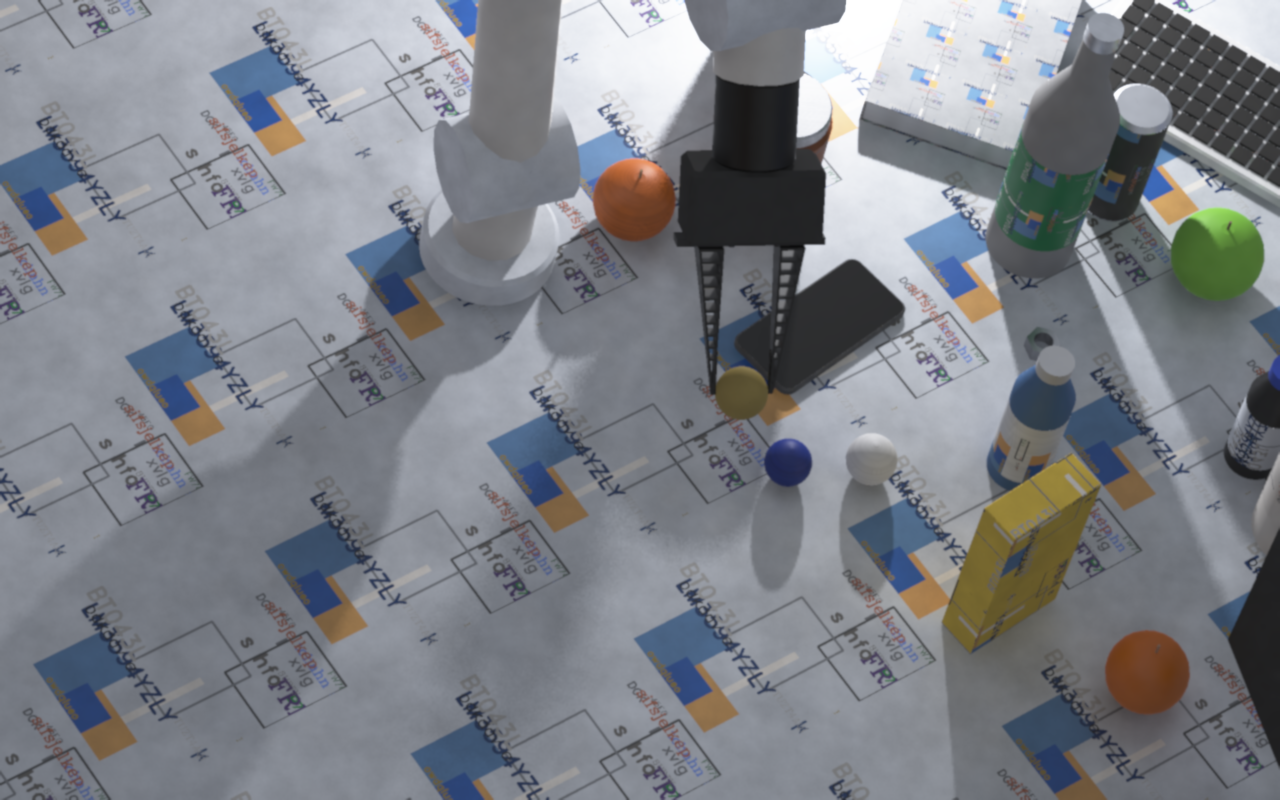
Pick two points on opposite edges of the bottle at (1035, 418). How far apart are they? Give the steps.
Real size ≈ 5.2 cm
Endpoints: (1005, 407), (1064, 430)
Size in the image = √((1064 − 1005)² + (430 − 407)²) = 63 px
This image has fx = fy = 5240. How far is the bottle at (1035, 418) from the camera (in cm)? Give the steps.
Depth = focal length × real size / size in the image = 5240 × 5.2 / 63 = 432.5 cm
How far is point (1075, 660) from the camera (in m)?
4.264
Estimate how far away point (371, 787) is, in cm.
410.1
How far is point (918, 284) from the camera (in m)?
4.453
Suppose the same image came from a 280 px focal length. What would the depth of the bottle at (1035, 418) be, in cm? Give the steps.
Depth = focal length × real size / size in the image = 280 × 5.2 / 63 = 23.1 cm
